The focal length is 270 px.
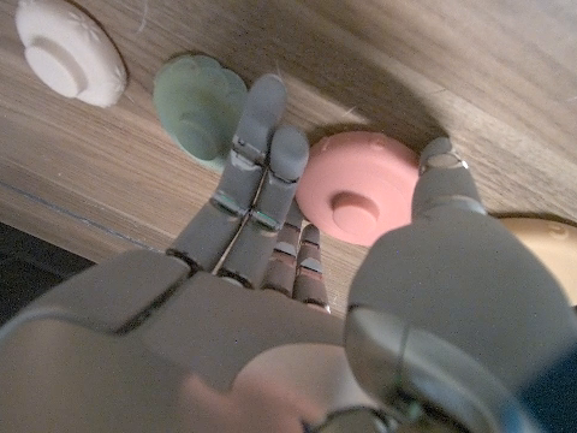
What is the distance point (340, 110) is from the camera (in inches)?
5.39

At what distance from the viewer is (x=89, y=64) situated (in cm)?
14.6

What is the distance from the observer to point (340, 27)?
110 millimetres

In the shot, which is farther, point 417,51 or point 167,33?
point 167,33

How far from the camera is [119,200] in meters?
0.308

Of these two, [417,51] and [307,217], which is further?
[307,217]

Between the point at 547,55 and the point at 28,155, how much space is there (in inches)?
16.51

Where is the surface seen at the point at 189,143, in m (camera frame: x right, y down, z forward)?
(-0.055, -0.037, 0.154)

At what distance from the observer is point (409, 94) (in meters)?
0.120

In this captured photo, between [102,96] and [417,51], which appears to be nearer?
[417,51]

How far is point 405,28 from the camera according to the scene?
10.3cm

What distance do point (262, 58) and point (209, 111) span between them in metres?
0.036

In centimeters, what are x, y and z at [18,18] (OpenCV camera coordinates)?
(-13.4, -9.1, 14.4)

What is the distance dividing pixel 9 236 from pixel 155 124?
64.7 cm

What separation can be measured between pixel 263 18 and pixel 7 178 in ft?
1.443

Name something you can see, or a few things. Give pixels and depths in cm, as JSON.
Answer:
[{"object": "orange disc", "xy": [566, 260], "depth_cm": 13.6}, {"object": "pink disc", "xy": [358, 187], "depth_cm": 13.3}, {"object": "white disc", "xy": [69, 51], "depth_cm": 14.3}, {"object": "green disc", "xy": [197, 111], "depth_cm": 14.3}]

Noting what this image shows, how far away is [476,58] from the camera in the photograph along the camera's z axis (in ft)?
0.334

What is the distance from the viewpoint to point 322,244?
0.783 ft
